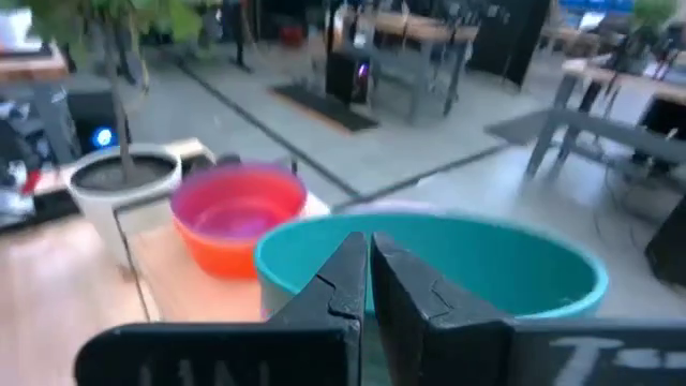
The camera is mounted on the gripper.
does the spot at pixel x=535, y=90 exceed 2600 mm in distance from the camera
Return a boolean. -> True
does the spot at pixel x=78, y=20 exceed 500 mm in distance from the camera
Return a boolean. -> False
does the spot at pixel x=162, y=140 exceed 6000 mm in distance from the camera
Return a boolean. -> False
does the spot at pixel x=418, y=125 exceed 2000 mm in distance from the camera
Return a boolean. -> True
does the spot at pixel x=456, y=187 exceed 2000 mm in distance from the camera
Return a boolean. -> True
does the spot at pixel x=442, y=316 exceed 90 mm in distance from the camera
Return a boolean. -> False
